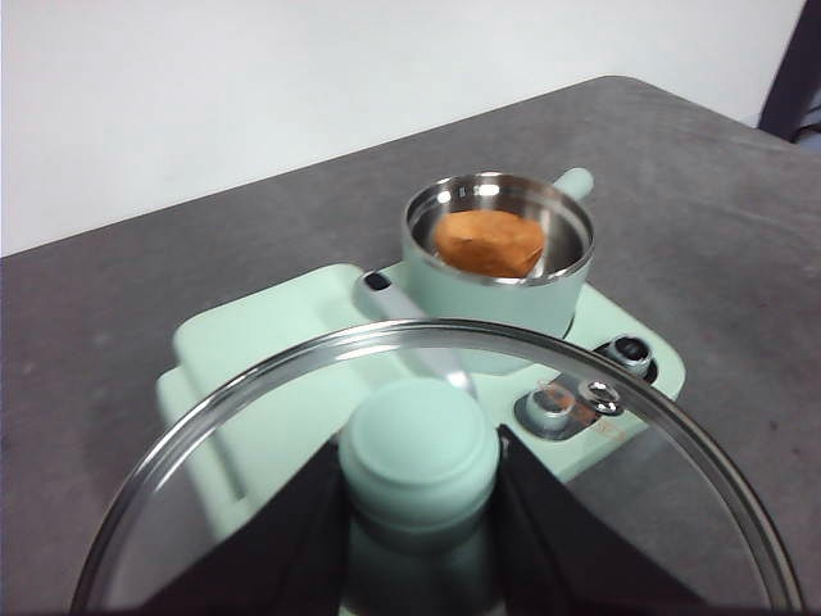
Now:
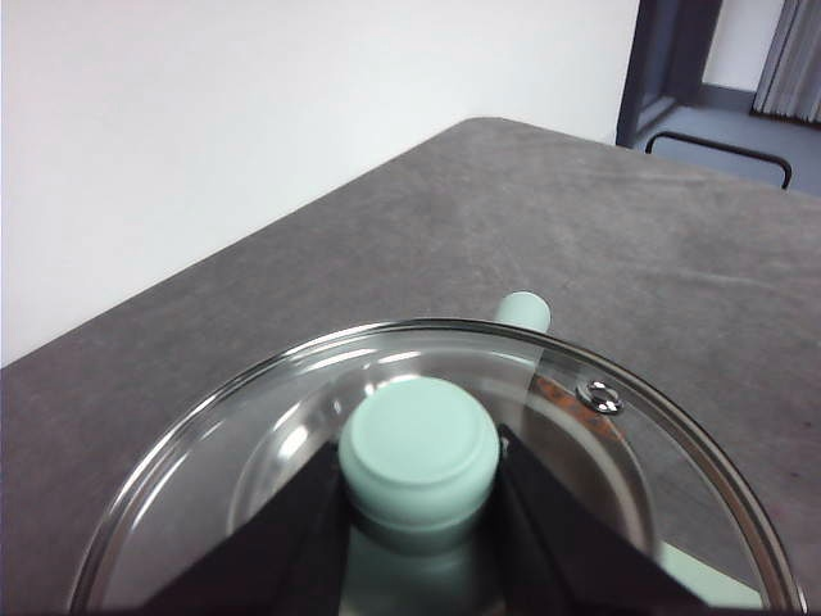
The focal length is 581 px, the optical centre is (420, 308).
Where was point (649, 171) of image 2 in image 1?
[740, 137]
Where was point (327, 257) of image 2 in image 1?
[469, 154]
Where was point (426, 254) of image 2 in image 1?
[539, 164]
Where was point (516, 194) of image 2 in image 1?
[622, 136]
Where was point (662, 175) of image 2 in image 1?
[750, 141]
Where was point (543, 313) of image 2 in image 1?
[586, 182]
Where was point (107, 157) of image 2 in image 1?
[349, 58]
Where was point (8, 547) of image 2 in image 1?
[270, 257]
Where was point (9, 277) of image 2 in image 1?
[282, 122]
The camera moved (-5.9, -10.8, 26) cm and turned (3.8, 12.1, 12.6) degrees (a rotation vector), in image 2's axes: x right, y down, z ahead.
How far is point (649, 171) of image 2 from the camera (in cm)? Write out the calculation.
Match in image 1: (740, 137)
Lens distortion: small
With the camera's turn undone = (740, 137) rotated by (-3.8, -12.1, -12.6) degrees = (556, 143)
Shift in x = 556 - 649 = -93 px
Pixels from centre = 556 - 420 = 136 px
Depth = (focal length · move right - pixels from centre · move ahead) / shift = (581 · (-5.9) - 136 · 26) / (-93) = (-3427.9 - 3536) / (-93) = -6963.9 / (-93) = 74.9 cm
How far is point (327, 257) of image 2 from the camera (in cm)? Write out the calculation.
Match in image 1: (469, 154)
Lens distortion: small
With the camera's turn undone = (469, 154) rotated by (-3.8, -12.1, -12.6) degrees = (316, 200)
Shift in y = 200 - 257 = -57 px
Pixels from centre = 200 - 308 = -108 px
Depth = (focal length · move down - pixels from centre · move ahead) / shift = (581 · (-10.8) - (-108) · 26) / (-57) = (-6274.8 - (-2808)) / (-57) = -3466.8 / (-57) = 60.8 cm
